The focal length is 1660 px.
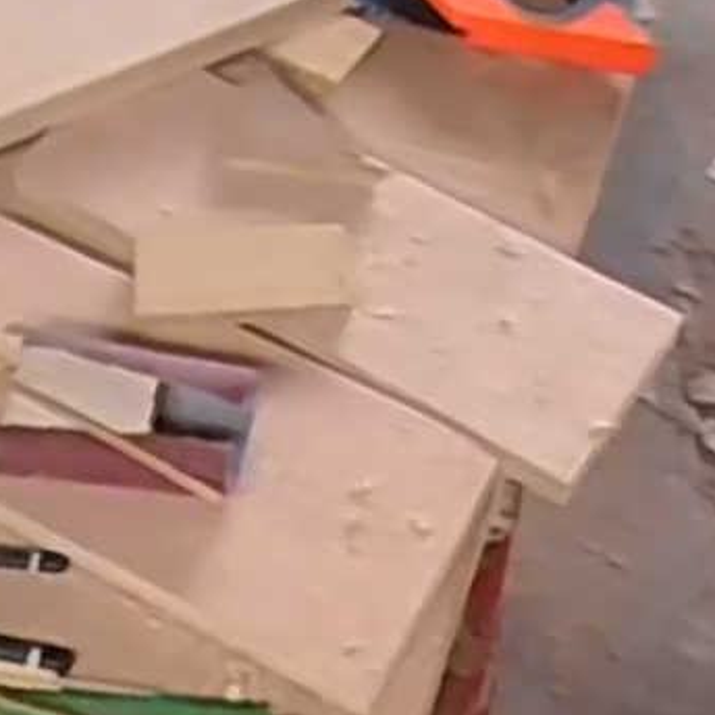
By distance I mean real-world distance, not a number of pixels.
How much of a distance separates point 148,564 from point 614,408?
194mm

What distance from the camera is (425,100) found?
31.21 inches

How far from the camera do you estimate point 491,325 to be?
27.25 inches

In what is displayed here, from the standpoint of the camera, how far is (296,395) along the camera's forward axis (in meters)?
0.670

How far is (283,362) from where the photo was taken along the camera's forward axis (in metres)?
0.677

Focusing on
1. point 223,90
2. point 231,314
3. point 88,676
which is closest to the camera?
point 88,676

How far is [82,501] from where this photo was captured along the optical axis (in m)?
0.629

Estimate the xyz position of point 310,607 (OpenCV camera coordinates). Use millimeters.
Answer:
(-17, 91, 620)

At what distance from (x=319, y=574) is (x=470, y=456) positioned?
3.04 inches

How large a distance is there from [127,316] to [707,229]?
1.184m

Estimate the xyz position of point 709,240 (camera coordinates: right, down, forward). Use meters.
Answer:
(0.369, -0.124, 1.758)

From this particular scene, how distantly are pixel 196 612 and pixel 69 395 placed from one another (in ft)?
0.308

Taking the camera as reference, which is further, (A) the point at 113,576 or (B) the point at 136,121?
(B) the point at 136,121

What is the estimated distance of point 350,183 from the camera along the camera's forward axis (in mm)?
730

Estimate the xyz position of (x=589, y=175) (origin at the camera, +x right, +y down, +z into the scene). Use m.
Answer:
(0.108, -0.085, 0.775)

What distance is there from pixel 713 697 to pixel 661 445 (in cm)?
25.4

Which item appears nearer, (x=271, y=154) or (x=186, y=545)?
(x=186, y=545)

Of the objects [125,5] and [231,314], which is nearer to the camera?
[231,314]

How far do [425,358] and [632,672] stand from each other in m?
0.854

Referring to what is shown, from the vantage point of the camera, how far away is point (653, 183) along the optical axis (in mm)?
1773

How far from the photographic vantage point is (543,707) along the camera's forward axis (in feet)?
4.733

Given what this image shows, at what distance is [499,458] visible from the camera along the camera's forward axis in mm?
659

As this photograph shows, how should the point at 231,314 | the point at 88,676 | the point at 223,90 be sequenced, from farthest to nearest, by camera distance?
the point at 223,90 → the point at 231,314 → the point at 88,676
